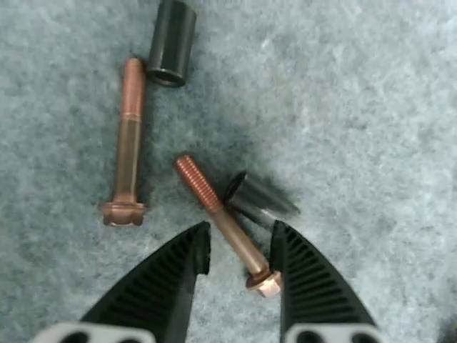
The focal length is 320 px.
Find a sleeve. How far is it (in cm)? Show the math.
Position in the image: (172, 43)
Edge pixels: (152, 39), (190, 46)
Apparent size = sqrt((190 - 152)^2 + (46 - 39)^2) = 39 px
True size: about 1.7 cm
Distance = focal length * true size / apparent size = 320 * 1.7 / 39 = 13.9 cm
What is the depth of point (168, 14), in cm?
14.2
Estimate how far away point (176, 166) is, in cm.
14.3
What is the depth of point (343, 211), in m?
0.166
